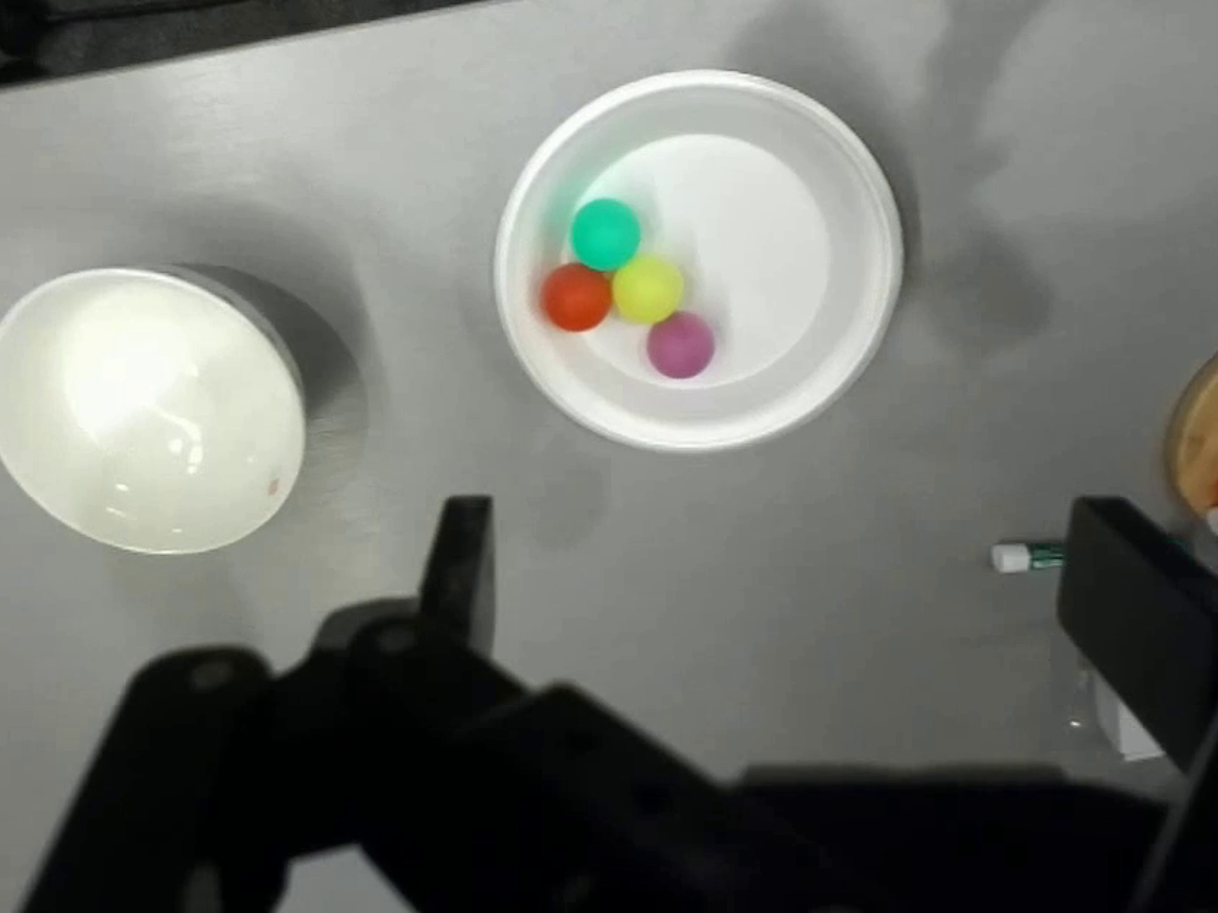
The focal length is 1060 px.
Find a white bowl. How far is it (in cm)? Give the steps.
Position in the image: (137, 415)
Edges: (142, 270), (142, 554)
Size in the image = 554 − 270 = 284 px
True size ≈ 16.4 cm
Depth = focal length × true size ÷ size in the image = 1060 × 16.4 ÷ 284 = 61.2 cm
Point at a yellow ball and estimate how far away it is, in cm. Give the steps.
Position in the image: (646, 288)
Edges: (611, 289), (684, 289)
Size in the image = 684 − 611 = 73 px
True size ≈ 4.0 cm
Depth = focal length × true size ÷ size in the image = 1060 × 4.0 ÷ 73 = 58.1 cm
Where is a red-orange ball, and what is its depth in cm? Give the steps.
Position in the image: (577, 296)
Edges: (539, 297), (611, 297)
Size in the image = 611 − 539 = 72 px
True size ≈ 4.0 cm
Depth = focal length × true size ÷ size in the image = 1060 × 4.0 ÷ 72 = 58.9 cm
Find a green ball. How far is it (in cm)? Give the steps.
Position in the image: (606, 236)
Edges: (594, 269), (617, 199)
Size in the image = √((617 − 594)² + (269 − 199)²) = 74 px
True size ≈ 3.9 cm
Depth = focal length × true size ÷ size in the image = 1060 × 3.9 ÷ 74 = 55.9 cm
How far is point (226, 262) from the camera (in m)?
0.620
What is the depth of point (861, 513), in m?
0.682
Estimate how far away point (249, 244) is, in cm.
61.5
